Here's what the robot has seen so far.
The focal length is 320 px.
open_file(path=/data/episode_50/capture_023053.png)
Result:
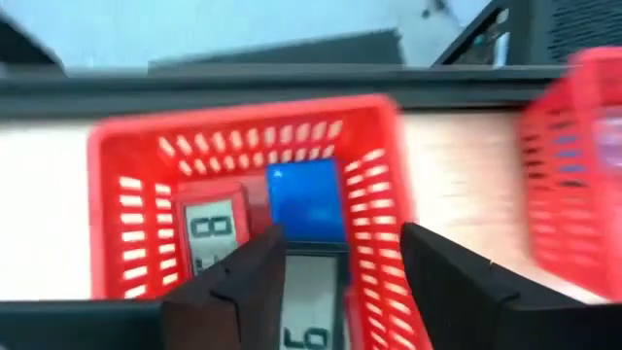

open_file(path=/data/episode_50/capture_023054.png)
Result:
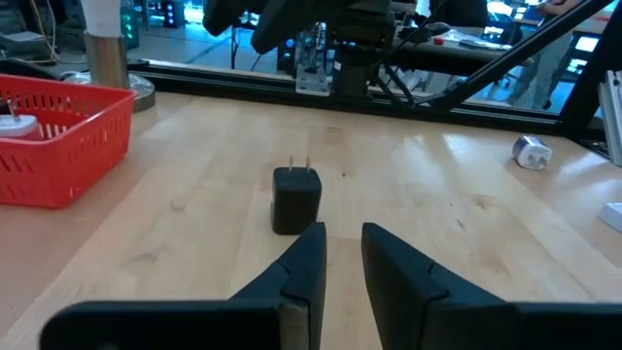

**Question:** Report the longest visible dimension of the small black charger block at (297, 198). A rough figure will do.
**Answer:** roughly 2 inches

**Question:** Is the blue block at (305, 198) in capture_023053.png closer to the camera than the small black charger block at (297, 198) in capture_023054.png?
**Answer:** yes

